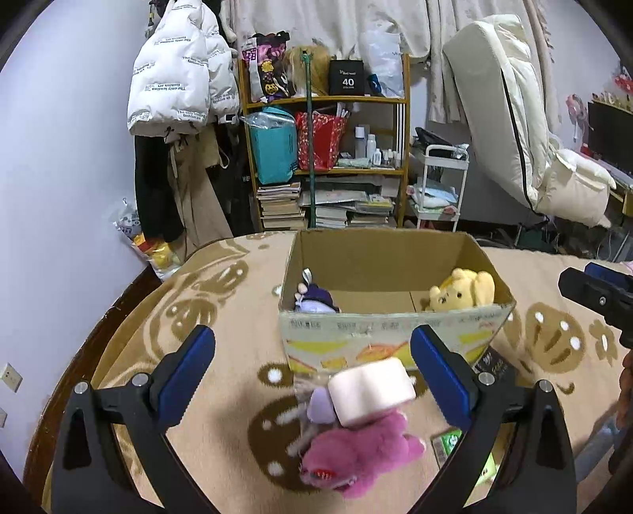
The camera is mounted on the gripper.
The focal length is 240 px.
distance from camera to the pale pink cushion block?
8.0 inches
Give the pixel coordinates of a small lilac toy.
(321, 407)
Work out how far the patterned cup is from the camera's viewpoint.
not in the image
Point to the yellow bear plush.
(463, 291)
Give the pixel coordinates of a cardboard box.
(380, 340)
